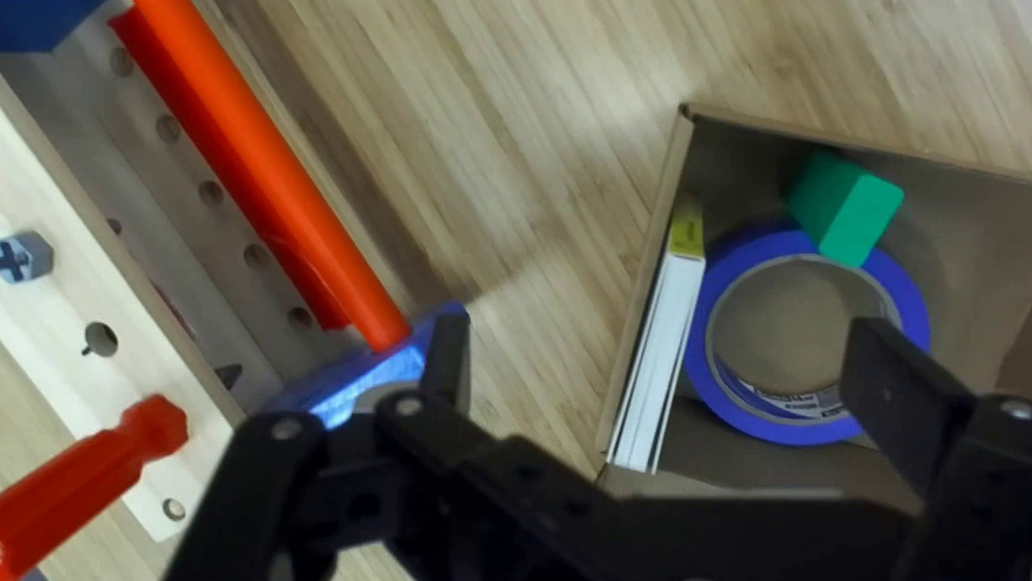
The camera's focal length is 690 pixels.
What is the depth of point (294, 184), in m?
0.302
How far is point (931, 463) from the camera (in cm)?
12.9
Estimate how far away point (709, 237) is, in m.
0.326
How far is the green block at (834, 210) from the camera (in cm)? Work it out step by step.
Physical size ≈ 2.9 cm
Edges: (814, 244), (861, 166)
Size in pixels = sqrt((861 - 814)^2 + (244 - 166)^2) = 91 px
Depth = focal length * physical size / size in pixels = 690 * 2.9 / 91 = 22.0 cm
